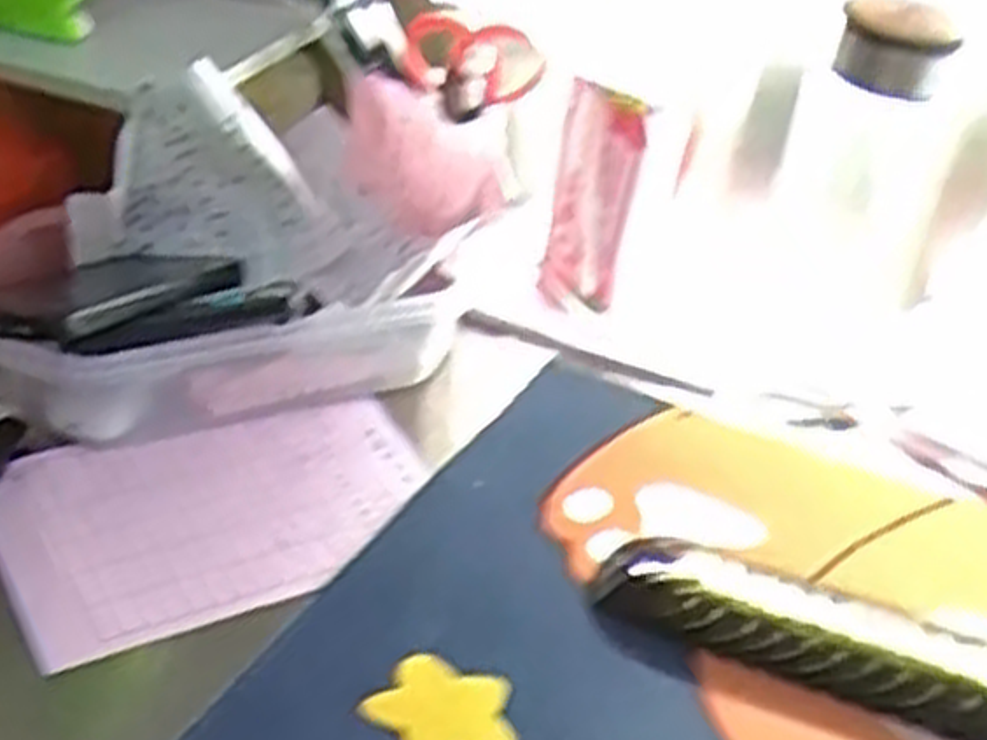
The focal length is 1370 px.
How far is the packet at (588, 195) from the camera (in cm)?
74.9
